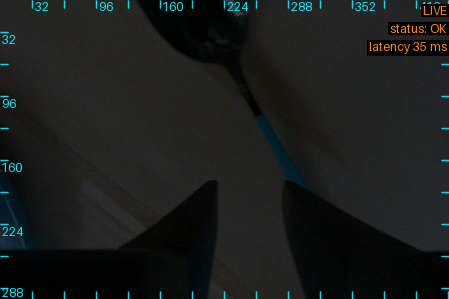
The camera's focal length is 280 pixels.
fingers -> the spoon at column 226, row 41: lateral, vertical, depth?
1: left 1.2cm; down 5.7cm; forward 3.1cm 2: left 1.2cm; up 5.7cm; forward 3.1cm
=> 2: left 1.2cm; up 5.7cm; forward 3.1cm
